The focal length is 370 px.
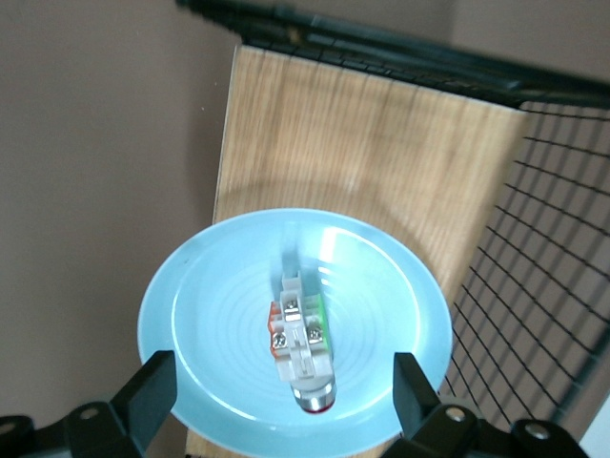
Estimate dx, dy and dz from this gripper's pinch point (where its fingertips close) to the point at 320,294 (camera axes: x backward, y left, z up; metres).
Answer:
(-0.059, -0.018, 0.025)

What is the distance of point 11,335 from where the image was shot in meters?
0.430

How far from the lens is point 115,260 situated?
0.394 m

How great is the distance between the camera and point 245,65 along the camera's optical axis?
177 mm

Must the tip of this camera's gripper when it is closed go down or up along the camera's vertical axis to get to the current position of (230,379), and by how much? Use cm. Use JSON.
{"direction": "down", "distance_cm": 3.6}

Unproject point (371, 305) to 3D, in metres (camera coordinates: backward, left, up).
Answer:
(-0.227, -0.039, -0.045)

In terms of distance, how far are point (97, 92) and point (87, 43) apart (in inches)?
1.55

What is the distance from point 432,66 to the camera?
0.307 metres

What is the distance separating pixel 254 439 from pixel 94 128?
304 millimetres

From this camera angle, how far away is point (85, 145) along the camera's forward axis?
1.144ft

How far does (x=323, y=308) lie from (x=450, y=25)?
10.30 inches

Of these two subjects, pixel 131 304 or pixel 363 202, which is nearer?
pixel 363 202

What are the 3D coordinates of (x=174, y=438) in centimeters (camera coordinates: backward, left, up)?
(-48.3, 17.6, -27.1)

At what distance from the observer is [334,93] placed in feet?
0.602

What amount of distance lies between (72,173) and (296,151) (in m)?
0.278

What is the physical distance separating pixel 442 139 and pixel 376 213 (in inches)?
2.04

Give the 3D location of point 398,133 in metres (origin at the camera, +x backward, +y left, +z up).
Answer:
(-0.191, -0.047, 0.052)

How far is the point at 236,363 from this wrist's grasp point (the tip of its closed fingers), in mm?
90

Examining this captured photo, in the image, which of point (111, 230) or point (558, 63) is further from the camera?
point (111, 230)

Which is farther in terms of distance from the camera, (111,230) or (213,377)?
(111,230)

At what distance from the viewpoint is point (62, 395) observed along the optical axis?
1.520ft

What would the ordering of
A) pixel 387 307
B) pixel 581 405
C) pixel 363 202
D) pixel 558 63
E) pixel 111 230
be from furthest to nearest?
pixel 581 405 → pixel 111 230 → pixel 558 63 → pixel 387 307 → pixel 363 202

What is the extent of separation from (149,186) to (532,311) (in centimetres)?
43.2

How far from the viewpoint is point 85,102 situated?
13.16 inches

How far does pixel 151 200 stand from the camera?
14.49 inches

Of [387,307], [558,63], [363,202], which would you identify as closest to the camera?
[363,202]

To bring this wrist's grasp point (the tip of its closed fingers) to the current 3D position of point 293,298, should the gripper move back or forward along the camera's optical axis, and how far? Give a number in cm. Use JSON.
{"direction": "forward", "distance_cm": 3.3}
